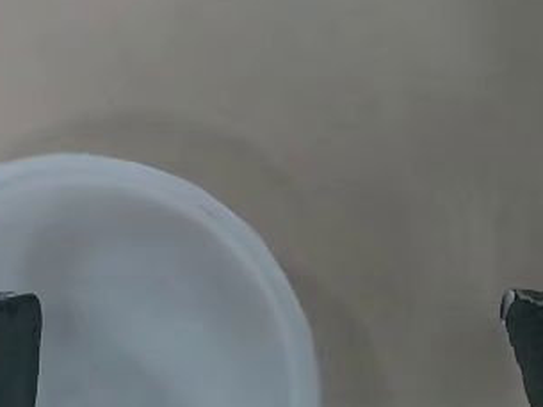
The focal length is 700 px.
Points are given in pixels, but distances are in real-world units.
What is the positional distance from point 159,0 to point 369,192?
1.76 inches

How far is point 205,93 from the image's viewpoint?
108 mm

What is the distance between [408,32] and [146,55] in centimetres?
4.1

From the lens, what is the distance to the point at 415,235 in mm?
105

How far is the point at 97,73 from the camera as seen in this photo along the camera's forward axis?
0.353 feet

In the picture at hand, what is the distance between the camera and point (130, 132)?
10.5 centimetres

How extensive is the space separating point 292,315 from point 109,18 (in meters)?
0.055

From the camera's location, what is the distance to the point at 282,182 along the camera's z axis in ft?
0.344

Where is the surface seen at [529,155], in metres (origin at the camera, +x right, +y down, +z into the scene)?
(0.039, -0.007, 0.109)

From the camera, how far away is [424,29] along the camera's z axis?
0.113 meters

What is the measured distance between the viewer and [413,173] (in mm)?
107

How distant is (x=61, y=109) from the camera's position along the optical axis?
0.347 ft

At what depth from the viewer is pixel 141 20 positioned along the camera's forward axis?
0.363 feet

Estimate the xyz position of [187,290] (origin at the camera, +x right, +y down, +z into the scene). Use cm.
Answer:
(-1.2, 1.3, 10.1)

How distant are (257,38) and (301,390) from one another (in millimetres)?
54

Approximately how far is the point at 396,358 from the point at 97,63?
0.063 meters

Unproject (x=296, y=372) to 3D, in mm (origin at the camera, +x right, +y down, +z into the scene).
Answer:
(3, 24, 100)
